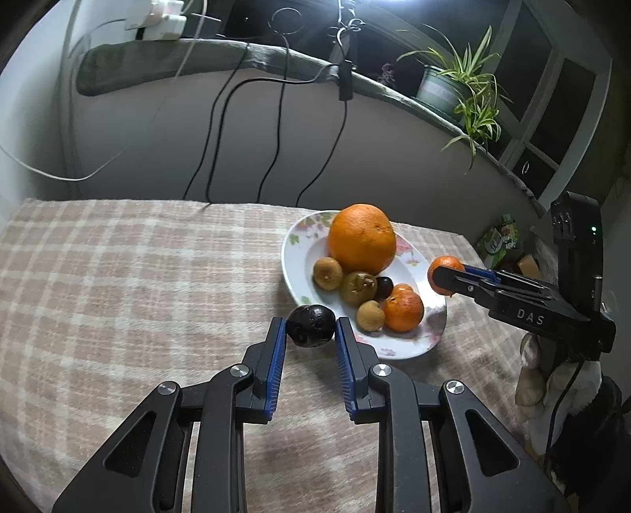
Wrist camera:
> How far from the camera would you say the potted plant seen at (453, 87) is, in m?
The depth is 0.355 metres.
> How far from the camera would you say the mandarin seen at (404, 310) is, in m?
The depth is 0.192 metres.
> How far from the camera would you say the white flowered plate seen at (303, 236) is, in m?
The depth is 0.233 metres.
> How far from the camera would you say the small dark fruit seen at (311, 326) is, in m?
The depth is 0.110 metres.
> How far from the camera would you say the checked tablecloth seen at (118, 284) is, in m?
The depth is 0.157 metres.
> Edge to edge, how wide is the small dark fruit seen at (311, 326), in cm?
roughly 2.4 centimetres
